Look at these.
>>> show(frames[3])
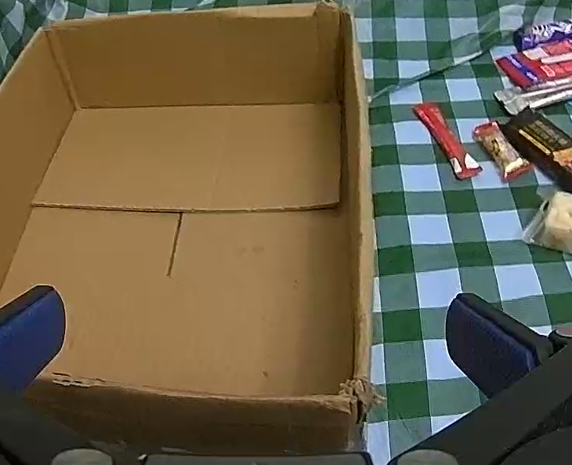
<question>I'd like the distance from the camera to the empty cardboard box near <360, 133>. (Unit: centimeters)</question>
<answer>35 centimetres</answer>
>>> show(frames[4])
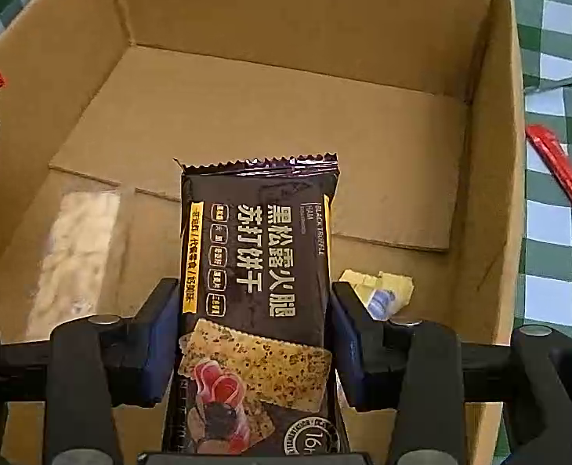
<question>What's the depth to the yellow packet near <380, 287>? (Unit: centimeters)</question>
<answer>30 centimetres</answer>
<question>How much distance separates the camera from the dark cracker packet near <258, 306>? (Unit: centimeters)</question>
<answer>13 centimetres</answer>
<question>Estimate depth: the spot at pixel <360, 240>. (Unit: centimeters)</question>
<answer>33 centimetres</answer>
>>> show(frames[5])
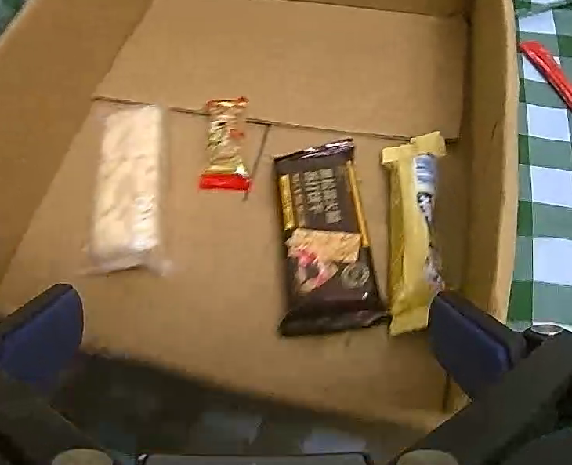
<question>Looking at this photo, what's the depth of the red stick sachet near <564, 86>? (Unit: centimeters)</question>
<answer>40 centimetres</answer>
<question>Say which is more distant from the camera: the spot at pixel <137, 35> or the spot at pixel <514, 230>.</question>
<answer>The spot at pixel <137, 35></answer>
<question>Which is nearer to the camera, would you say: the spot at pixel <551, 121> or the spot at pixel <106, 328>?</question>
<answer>The spot at pixel <106, 328></answer>
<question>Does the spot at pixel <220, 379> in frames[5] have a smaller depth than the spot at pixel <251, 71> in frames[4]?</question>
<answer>Yes</answer>
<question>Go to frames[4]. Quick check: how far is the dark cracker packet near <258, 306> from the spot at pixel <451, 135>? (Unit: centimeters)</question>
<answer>27 centimetres</answer>
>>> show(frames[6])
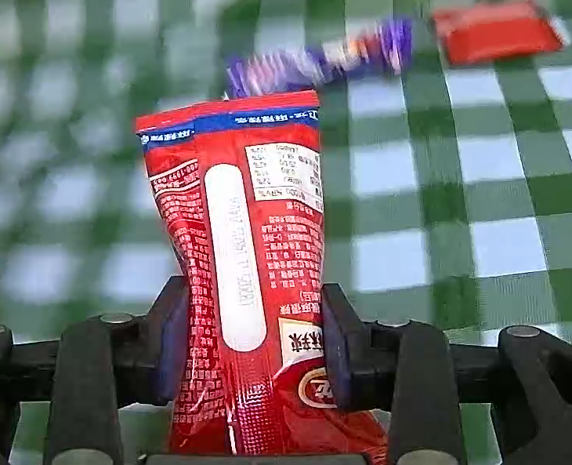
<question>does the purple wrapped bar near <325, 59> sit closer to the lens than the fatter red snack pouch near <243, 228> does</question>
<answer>No</answer>
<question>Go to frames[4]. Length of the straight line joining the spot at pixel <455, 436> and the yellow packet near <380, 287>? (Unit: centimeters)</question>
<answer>23 centimetres</answer>
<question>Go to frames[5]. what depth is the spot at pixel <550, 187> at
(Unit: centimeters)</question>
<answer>36 centimetres</answer>
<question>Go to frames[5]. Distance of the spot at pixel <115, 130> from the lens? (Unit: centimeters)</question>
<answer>36 centimetres</answer>
